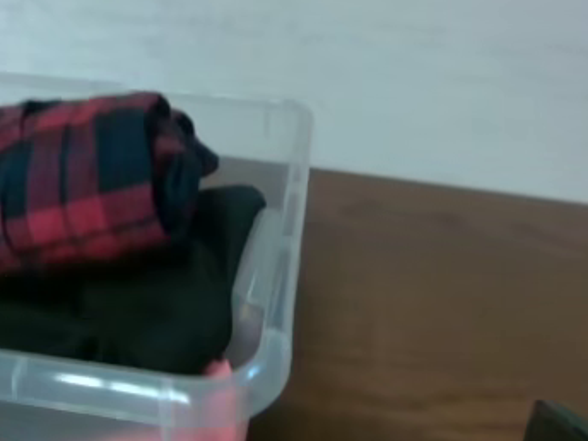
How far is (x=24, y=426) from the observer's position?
17.4 cm

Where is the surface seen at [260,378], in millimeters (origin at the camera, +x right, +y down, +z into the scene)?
(-10, 46, 161)

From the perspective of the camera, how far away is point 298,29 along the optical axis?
557 mm

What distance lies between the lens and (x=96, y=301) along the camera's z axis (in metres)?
0.220

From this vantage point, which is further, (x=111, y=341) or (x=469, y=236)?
(x=469, y=236)

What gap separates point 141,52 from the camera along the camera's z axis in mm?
578

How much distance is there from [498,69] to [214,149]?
33.1cm

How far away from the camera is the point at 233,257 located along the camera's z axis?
0.848 feet

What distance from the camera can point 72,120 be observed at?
0.226m

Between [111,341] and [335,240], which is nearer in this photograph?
[111,341]

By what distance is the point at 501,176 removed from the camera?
0.603 metres

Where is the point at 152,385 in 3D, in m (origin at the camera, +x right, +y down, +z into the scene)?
(-0.039, 0.046, 0.149)

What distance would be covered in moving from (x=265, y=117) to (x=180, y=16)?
0.885ft

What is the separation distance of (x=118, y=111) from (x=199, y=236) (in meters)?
0.072

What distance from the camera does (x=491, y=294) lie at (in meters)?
0.439

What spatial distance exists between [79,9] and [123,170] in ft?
1.426

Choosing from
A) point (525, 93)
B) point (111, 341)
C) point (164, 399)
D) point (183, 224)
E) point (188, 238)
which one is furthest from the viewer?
point (525, 93)

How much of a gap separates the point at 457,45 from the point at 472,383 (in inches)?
13.35

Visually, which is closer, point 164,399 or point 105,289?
point 164,399

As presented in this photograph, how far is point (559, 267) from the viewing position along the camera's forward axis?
48.5 centimetres

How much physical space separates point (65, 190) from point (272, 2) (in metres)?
0.399

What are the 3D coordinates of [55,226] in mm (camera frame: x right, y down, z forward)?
(-93, 2, 209)

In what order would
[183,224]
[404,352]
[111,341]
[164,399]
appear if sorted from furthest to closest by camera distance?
[404,352]
[183,224]
[111,341]
[164,399]
